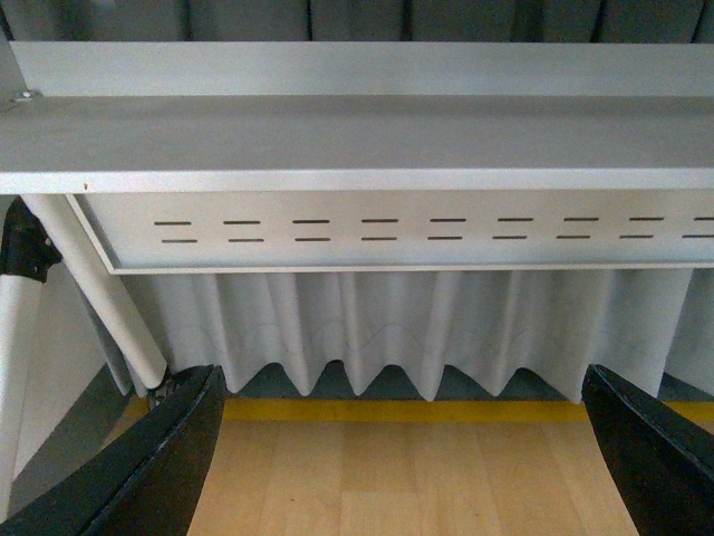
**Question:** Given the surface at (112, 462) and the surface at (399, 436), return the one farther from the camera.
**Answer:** surface at (399, 436)

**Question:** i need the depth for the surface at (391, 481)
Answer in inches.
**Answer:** 27.9

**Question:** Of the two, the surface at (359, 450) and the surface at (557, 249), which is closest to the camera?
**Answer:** surface at (557, 249)

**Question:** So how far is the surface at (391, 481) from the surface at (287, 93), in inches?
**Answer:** 23.3

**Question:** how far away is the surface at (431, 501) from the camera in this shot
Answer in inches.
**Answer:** 26.9

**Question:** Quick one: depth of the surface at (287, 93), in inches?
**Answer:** 21.0

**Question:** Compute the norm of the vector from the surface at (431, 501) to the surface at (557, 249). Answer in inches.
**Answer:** 16.7

